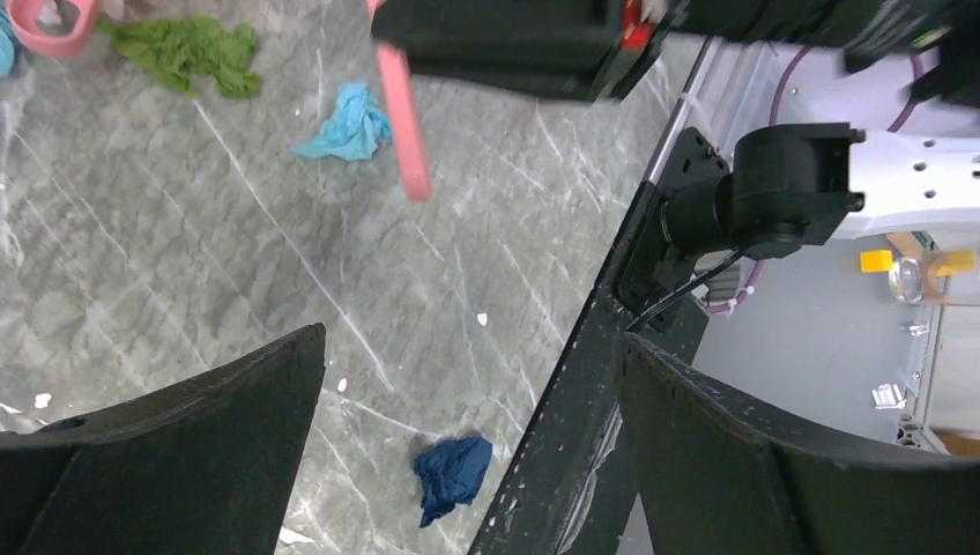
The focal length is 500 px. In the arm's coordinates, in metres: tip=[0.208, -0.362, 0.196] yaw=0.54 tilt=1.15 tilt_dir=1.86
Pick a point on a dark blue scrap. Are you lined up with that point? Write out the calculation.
Dark blue scrap: at (451, 474)
Going straight down, the gripper lands at: (335, 357)
Error right in the image ≈ 0.075 m
Error up in the image ≈ -0.073 m
Image right, in the arm's axes = (cos(yaw), sin(yaw)) = (cos(0.54), sin(0.54)) = (0.858, 0.514)
Image up, in the arm's axes = (-sin(yaw), cos(yaw)) = (-0.514, 0.858)
Move = error right × image right + error up × image up = 0.075 × (0.858, 0.514) + (-0.073) × (-0.514, 0.858) = (0.102, -0.024) m
Target = tip + move = (0.208, -0.362) + (0.102, -0.024) = (0.310, -0.386) m
Distance to move = √(0.102² + (-0.024)²) = 0.105 m
Lined up (within 0.02 m)? 0.105 ≥ 0.02, so no
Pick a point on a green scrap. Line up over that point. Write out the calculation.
Green scrap: at (185, 52)
Going straight down, the gripper lands at: (335, 357)
Error right in the image ≈ -0.097 m
Error up in the image ≈ 0.162 m
Image right, in the arm's axes = (cos(yaw), sin(yaw)) = (cos(0.54), sin(0.54)) = (0.858, 0.514)
Image up, in the arm's axes = (-sin(yaw), cos(yaw)) = (-0.514, 0.858)
Move = error right × image right + error up × image up = -0.097 × (0.858, 0.514) + 0.162 × (-0.514, 0.858) = (-0.166, 0.089) m
Target = tip + move = (0.208, -0.362) + (-0.166, 0.089) = (0.042, -0.273) m
Distance to move = √((-0.166)² + 0.089²) = 0.188 m
Lined up before the move (within 0.02 m)? 0.188 ≥ 0.02, so no
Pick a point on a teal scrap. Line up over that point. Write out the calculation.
Teal scrap: at (347, 125)
Going straight down, the gripper lands at: (335, 357)
Error right in the image ≈ -0.008 m (measured in the arm's xy plane; from this camera angle, the point appears right of the landing spot)
Error up in the image ≈ 0.138 m
Image right, in the arm's axes = (cos(yaw), sin(yaw)) = (cos(0.54), sin(0.54)) = (0.858, 0.514)
Image up, in the arm's axes = (-sin(yaw), cos(yaw)) = (-0.514, 0.858)
Move = error right × image right + error up × image up = -0.008 × (0.858, 0.514) + 0.138 × (-0.514, 0.858) = (-0.078, 0.114) m
Target = tip + move = (0.208, -0.362) + (-0.078, 0.114) = (0.130, -0.248) m
Distance to move = √((-0.078)² + 0.114²) = 0.138 m
Lined up before the move (within 0.02 m)? 0.138 ≥ 0.02, so no
